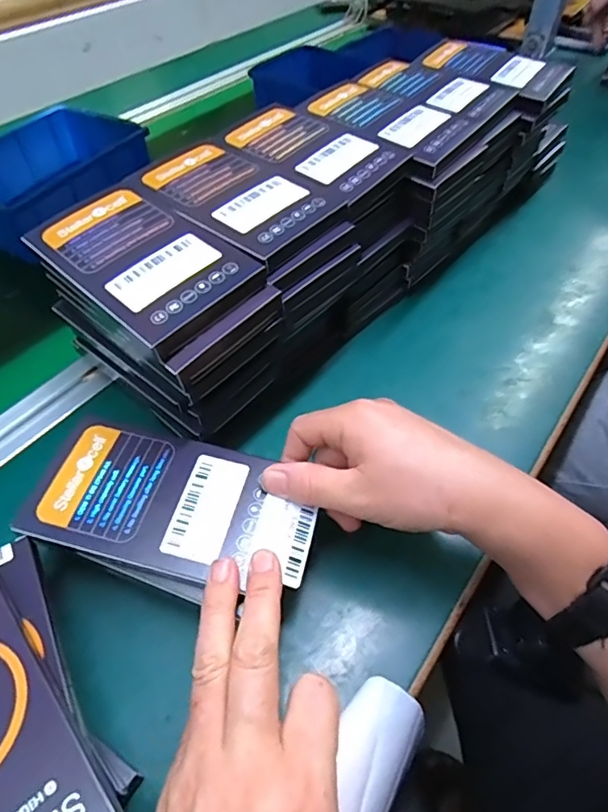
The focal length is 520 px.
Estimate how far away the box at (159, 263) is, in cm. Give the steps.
Opposite edges: (24, 237), (264, 283)
Real size ~ 14.2 cm
Size in the image = sqrt((264 - 24)**2 + (283 - 237)**2) = 244 px
Distance = focal length * real size / size in the image = 520 * 14.2 / 244 = 30.3 cm
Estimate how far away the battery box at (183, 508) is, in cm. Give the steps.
Opposite edges: (45, 477), (310, 547)
Real size ~ 15.1 cm
Size in the image = sqrt((310 - 45)**2 + (547 - 477)**2) = 274 px
Distance = focal length * real size / size in the image = 520 * 15.1 / 274 = 28.7 cm
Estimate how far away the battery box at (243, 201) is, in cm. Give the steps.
Opposite edges: (141, 175), (345, 218)
Real size ~ 13.6 cm
Size in the image = sqrt((345 - 141)**2 + (218 - 175)**2) = 208 px
Distance = focal length * real size / size in the image = 520 * 13.6 / 208 = 34.0 cm
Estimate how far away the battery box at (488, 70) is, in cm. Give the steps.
Opposite edges: (426, 53), (568, 87)
Real size ~ 13.3 cm
Size in the image = sqrt((568 - 426)**2 + (87 - 53)**2) = 146 px
Distance = focal length * real size / size in the image = 520 * 13.3 / 146 = 47.4 cm
